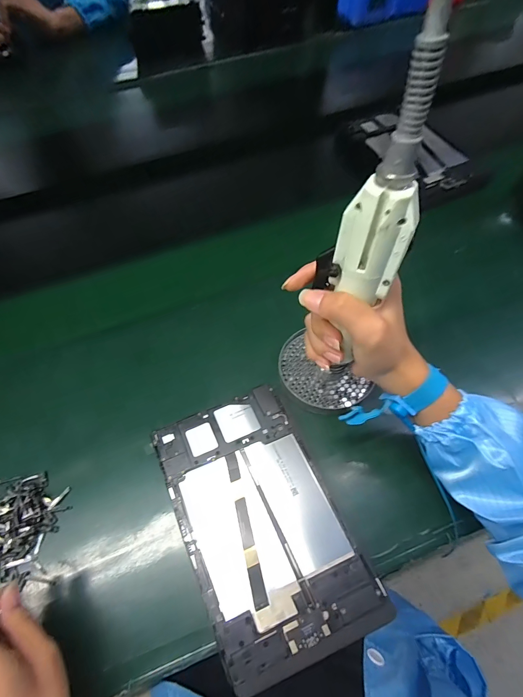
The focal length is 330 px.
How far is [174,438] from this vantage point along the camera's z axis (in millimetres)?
357

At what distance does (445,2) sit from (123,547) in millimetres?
431

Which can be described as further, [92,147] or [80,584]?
[92,147]

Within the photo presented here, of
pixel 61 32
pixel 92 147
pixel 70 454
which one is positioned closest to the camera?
pixel 70 454

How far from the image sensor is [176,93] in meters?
0.924

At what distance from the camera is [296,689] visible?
0.324 metres

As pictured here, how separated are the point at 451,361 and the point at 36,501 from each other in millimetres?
531

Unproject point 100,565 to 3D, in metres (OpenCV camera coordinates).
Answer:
(-0.163, 0.221, 0.300)

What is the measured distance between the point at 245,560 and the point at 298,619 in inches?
2.58

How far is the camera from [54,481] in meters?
0.343

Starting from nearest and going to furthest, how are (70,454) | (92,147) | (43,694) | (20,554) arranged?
(43,694) → (20,554) → (70,454) → (92,147)

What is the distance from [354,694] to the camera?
30.7cm

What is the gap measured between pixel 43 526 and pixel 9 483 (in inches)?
2.70

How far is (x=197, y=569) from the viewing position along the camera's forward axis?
288 mm

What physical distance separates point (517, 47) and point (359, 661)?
1766mm

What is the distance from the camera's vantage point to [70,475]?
1.144ft

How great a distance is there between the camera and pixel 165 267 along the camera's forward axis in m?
0.502

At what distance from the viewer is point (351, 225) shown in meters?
0.222

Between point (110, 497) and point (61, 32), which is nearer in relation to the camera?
point (110, 497)

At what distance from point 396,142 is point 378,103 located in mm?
937

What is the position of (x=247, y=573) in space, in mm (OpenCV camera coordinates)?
(-13, 214, 286)

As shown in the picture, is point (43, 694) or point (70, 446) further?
point (70, 446)

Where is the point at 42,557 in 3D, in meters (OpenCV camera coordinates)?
(-0.225, 0.217, 0.304)
